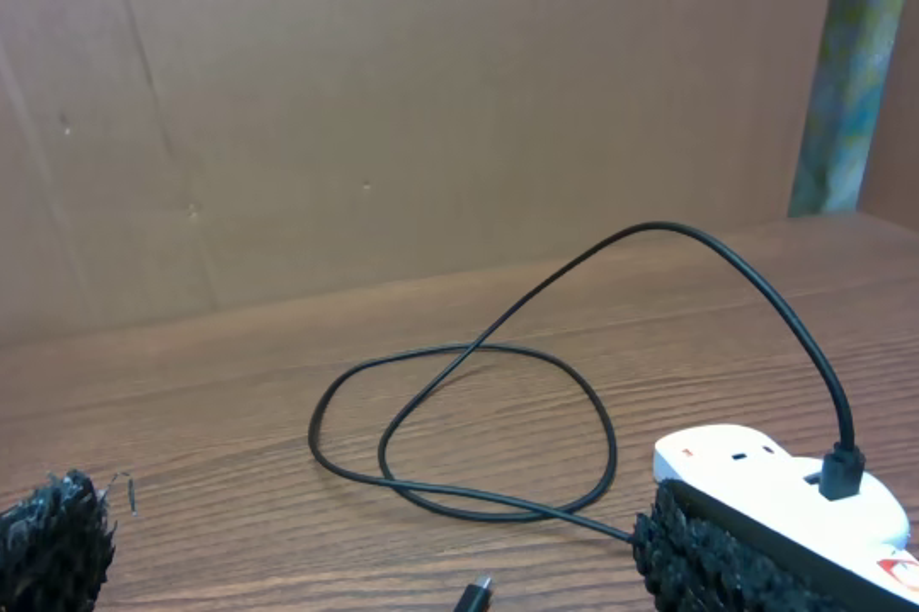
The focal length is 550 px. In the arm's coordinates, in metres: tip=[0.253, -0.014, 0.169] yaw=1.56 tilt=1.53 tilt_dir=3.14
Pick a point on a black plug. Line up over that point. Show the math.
Black plug: pixel (844, 461)
Spot straight below the gripper: below the picture
Offset right in the picture ~ 0.119 m
Offset up in the picture ~ 0.045 m
Picture right, in the arm's axes = (cos(yaw), sin(yaw)) = (cos(1.56), sin(1.56)) = (0.011, 1.000)
Picture up, in the arm's axes = (-sin(yaw), cos(yaw)) = (-1.000, 0.011)
Move = offset right * picture right + offset up * picture up = 0.119 * (0.011, 1.000) + 0.045 * (-1.000, 0.011) = (-0.044, 0.119) m
New position = tip + move = (0.253, -0.014) + (-0.044, 0.119) = (0.209, 0.105) m
Length of the move = sqrt((-0.044)**2 + 0.119**2) = 0.127 m
Lined up before the move (within 0.02 m)? 0.127 >= 0.02, so no
